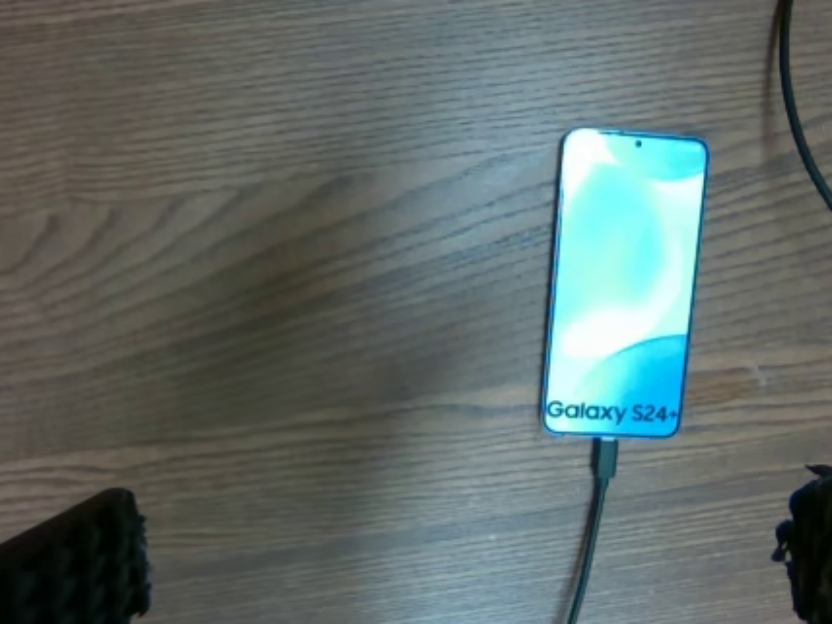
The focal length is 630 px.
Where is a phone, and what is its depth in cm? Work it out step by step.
Position in the image: (630, 173)
Edge pixels: (612, 436), (637, 134)
Apparent span = √((637 − 612)² + (436 − 134)²) = 303 px
True span ≈ 15.7 cm
Distance = focal length × true span ÷ apparent span = 630 × 15.7 ÷ 303 = 32.6 cm
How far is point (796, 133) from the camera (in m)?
0.31
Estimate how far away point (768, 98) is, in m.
0.33
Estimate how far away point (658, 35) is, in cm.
31.9
